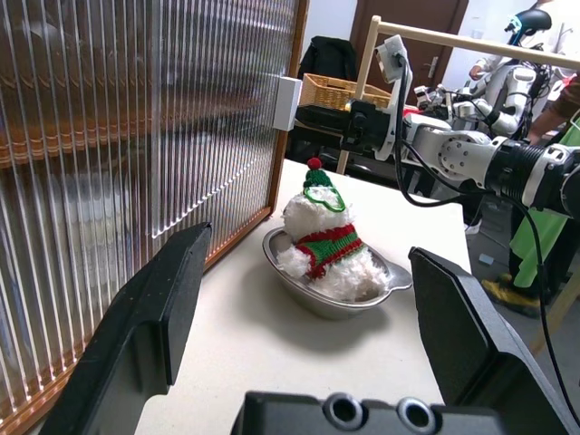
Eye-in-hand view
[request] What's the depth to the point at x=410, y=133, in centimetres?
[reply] approximately 41.5 cm
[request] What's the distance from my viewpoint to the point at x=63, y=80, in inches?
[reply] approximately 6.2 in
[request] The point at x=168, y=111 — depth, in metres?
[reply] approximately 0.230 m
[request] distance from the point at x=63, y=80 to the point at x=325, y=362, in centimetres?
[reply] approximately 26.1 cm
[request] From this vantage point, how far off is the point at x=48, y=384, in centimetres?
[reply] approximately 20.4 cm
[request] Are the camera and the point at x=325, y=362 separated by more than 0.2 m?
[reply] yes
